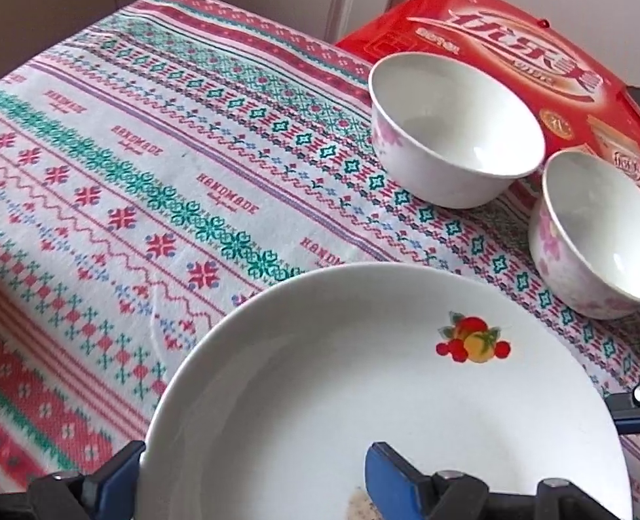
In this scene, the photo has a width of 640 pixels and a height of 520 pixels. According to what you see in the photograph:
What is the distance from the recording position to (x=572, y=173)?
0.283 m

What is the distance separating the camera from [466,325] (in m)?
0.183

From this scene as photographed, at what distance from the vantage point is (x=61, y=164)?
0.849 ft

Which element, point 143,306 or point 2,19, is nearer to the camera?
point 143,306

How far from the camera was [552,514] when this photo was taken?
78mm

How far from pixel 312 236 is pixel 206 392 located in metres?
0.131

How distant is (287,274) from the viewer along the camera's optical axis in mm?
244

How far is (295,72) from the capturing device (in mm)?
342

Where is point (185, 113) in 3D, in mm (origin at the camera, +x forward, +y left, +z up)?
(297, 84, 96)

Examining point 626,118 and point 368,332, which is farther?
point 626,118

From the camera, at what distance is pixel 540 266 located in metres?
0.266

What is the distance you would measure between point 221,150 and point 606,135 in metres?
0.390

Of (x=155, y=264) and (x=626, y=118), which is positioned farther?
(x=626, y=118)

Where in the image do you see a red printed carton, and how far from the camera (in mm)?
(529, 44), 494 mm

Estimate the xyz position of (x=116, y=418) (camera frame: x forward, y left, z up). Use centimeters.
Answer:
(18.7, 8.6, -6.7)

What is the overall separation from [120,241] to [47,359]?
72mm

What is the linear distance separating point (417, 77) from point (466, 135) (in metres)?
0.051

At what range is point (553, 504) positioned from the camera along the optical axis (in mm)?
81
